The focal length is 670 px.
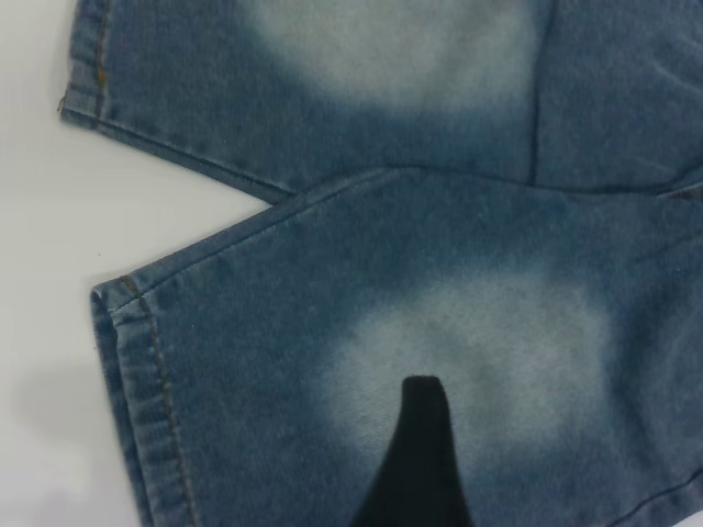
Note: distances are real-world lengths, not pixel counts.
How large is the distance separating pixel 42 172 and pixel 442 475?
7.79 inches

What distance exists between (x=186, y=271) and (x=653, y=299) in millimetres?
201

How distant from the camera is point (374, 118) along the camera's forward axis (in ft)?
0.87

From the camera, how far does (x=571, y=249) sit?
0.941 feet

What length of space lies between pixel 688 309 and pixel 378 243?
14.4cm

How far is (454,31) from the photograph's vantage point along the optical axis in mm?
276

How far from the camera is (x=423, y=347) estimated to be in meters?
0.27

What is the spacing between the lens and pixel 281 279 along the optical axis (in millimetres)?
257

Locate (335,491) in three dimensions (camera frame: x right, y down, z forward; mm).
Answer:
(-9, 86, 265)

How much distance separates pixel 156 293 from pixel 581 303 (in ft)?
0.57

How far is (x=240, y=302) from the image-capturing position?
9.93 inches

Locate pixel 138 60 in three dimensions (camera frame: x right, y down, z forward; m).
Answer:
(-0.079, -0.076, 0.244)

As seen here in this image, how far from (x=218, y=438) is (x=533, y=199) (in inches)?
6.28

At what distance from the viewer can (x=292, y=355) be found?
0.849 feet

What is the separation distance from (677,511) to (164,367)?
23.0 cm

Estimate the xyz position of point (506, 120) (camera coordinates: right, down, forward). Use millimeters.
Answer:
(61, -63, 280)

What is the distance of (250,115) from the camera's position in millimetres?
253

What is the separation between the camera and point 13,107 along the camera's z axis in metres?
0.23
